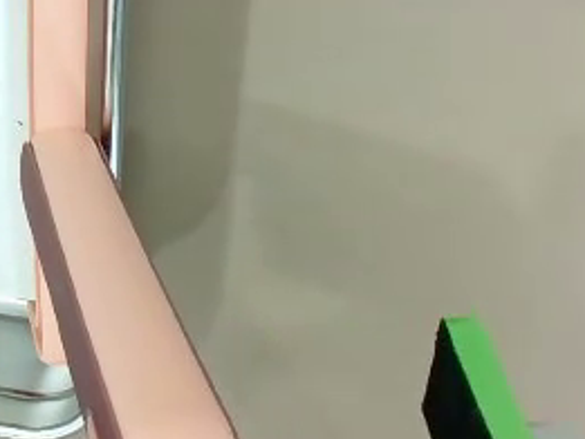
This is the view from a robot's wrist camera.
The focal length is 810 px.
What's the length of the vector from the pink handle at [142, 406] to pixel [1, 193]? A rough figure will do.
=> That's roughly 0.11m.
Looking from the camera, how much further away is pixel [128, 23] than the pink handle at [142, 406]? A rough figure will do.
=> By about 0.12m.
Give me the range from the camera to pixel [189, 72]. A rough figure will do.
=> Its depth is about 0.24m.
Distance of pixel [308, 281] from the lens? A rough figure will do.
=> Around 0.27m.
